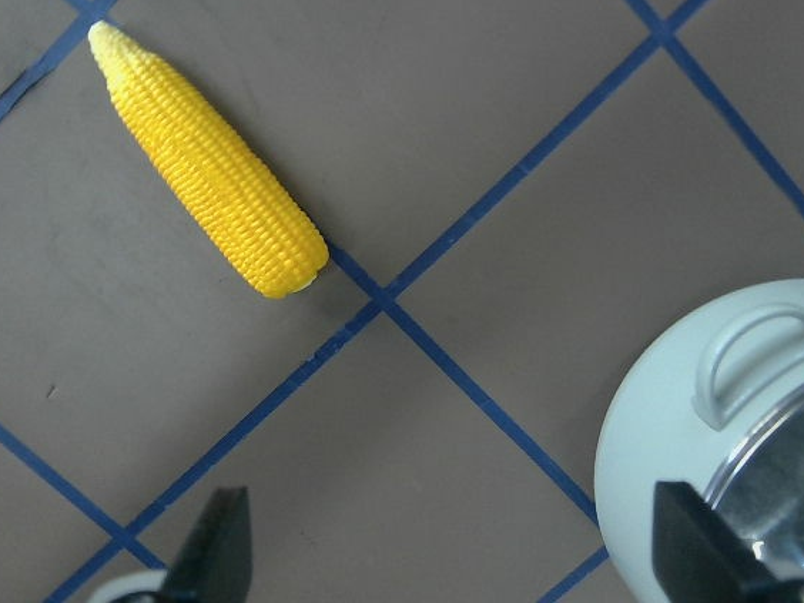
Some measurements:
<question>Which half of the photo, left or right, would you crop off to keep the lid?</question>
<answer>left</answer>
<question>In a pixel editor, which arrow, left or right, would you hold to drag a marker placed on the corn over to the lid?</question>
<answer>right</answer>
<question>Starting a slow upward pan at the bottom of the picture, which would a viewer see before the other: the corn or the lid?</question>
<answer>the lid</answer>
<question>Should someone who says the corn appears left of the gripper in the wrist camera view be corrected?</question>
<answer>no</answer>
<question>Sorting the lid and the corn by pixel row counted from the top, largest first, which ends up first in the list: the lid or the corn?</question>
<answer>the lid</answer>
